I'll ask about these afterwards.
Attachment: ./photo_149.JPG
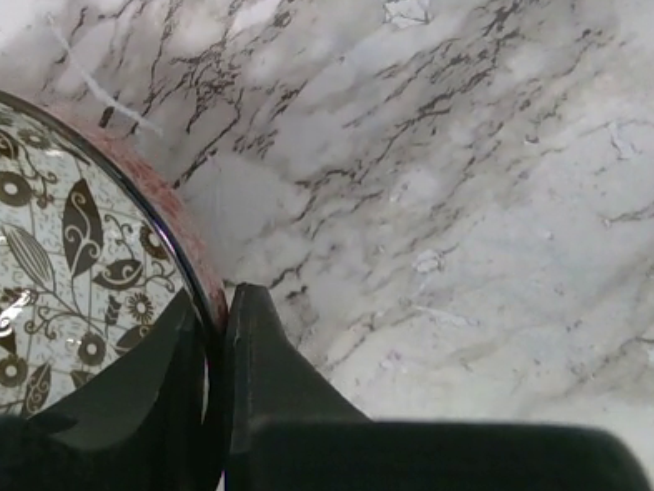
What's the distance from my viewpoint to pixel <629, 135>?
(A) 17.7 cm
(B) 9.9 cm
A

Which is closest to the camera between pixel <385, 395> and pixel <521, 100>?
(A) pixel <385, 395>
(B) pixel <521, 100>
B

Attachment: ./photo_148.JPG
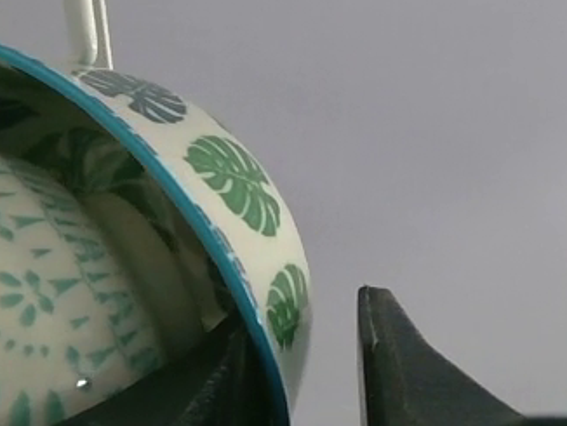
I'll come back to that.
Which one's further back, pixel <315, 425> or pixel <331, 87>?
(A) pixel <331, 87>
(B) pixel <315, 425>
B

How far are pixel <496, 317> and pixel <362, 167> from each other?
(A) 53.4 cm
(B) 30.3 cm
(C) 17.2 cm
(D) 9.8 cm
C

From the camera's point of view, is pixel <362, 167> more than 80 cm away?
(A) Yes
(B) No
B

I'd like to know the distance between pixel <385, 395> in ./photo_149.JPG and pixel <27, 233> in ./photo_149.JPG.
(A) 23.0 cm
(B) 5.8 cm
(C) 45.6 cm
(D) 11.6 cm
D

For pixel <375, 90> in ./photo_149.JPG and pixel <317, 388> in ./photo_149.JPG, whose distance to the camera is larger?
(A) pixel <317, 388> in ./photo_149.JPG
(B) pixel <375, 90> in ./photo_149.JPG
B

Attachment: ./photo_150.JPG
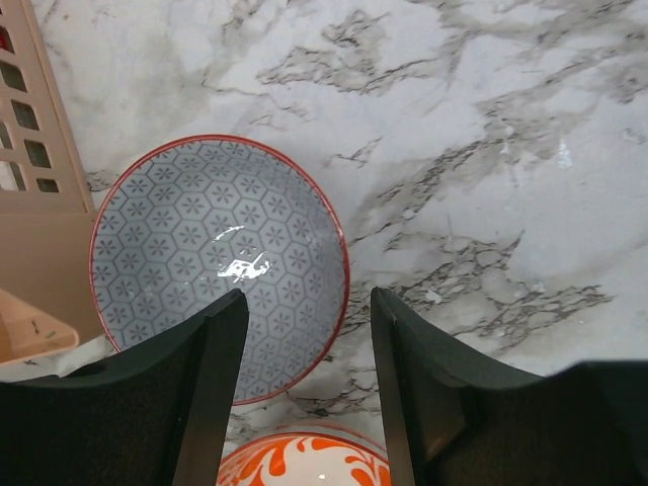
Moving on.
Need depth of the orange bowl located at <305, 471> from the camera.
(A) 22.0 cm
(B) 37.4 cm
A

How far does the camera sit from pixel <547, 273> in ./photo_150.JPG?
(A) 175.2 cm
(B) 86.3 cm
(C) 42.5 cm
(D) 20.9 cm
D

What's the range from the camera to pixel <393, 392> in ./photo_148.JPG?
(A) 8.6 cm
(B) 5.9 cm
A

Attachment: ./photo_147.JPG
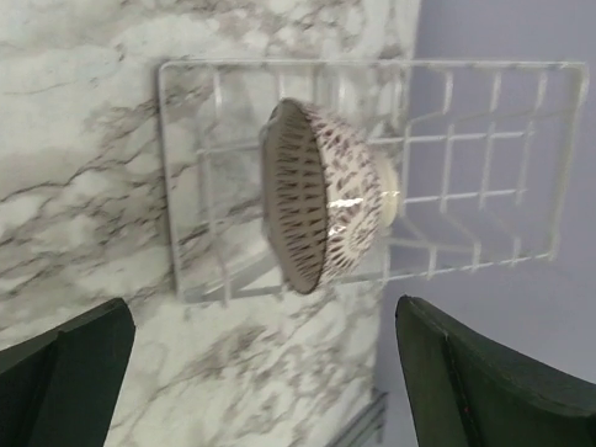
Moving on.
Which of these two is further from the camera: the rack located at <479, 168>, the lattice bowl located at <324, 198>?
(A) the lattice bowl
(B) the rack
B

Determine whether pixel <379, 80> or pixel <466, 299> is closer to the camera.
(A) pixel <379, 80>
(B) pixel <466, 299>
A

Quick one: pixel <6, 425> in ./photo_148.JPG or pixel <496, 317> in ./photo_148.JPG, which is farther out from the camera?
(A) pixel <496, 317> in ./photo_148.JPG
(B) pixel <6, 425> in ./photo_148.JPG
A

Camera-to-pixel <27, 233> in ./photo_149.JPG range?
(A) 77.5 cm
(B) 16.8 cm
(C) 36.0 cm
B

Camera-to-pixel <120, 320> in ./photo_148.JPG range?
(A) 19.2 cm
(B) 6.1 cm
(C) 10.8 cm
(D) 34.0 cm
C

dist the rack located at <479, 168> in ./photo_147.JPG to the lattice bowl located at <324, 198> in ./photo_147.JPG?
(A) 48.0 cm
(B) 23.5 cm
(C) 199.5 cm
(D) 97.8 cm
A

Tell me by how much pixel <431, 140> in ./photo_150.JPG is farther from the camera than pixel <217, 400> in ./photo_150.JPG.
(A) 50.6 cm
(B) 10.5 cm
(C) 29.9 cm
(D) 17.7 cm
B

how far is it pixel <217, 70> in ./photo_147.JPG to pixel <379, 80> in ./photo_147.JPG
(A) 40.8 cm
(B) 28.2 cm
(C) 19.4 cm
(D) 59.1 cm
B

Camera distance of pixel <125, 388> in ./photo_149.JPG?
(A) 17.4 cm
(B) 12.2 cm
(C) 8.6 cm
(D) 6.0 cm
C

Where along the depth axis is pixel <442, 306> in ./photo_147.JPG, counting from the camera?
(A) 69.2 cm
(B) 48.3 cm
A

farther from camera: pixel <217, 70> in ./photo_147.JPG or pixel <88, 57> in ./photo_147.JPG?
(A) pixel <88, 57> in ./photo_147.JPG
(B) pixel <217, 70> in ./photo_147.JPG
B

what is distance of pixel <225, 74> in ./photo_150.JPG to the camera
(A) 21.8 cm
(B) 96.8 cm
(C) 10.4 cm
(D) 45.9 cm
A

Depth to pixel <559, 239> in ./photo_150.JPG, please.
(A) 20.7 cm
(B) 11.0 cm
A

